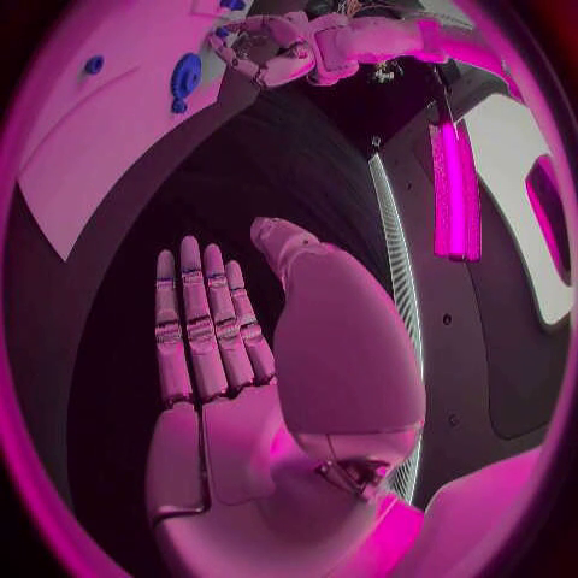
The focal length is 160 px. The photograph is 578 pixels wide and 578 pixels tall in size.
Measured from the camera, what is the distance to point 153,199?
232mm

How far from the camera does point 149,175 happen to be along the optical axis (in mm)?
193
